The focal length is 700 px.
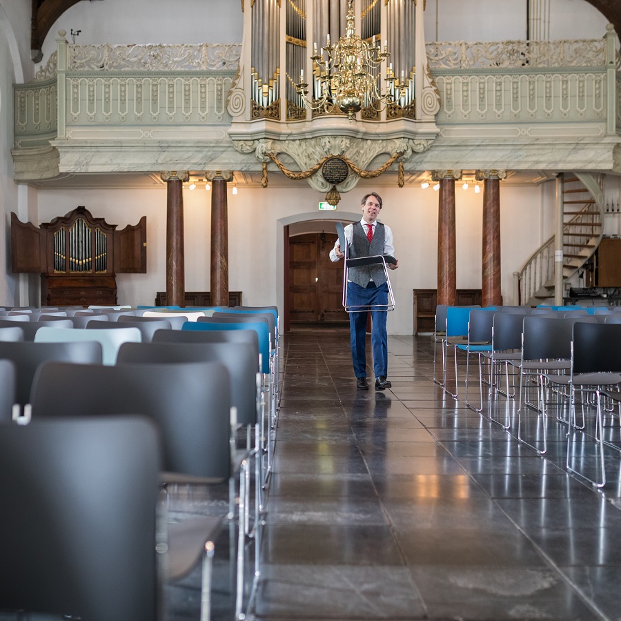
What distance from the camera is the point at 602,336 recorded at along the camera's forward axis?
4.14 metres

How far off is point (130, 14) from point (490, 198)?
8.89 meters

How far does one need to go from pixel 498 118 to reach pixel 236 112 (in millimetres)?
4931

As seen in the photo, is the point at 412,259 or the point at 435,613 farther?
the point at 412,259

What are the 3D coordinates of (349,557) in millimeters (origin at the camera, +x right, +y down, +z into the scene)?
(150, 949, 2676)

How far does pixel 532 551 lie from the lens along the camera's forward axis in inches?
107

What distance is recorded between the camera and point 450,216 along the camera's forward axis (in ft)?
45.1

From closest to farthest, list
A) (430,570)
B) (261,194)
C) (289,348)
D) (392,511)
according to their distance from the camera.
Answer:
(430,570) < (392,511) < (289,348) < (261,194)

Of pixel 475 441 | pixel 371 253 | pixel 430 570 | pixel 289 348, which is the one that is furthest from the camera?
pixel 289 348

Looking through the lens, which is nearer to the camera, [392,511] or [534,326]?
[392,511]

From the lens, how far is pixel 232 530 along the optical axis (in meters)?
2.53

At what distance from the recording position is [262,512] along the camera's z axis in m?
3.26

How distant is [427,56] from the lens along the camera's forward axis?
42.7ft

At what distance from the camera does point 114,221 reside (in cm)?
1595

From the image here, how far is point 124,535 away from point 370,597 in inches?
49.9

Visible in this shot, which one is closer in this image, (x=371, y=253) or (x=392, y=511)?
(x=392, y=511)

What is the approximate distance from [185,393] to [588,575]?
62.2 inches

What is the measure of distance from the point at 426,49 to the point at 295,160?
323 centimetres

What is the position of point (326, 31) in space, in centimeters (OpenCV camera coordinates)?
(28, -507, 1266)

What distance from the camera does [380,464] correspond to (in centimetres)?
418

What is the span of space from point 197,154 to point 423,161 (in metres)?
4.31

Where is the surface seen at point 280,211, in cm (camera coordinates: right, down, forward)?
(-69, -229, 1611)

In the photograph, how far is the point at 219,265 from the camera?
45.3 ft
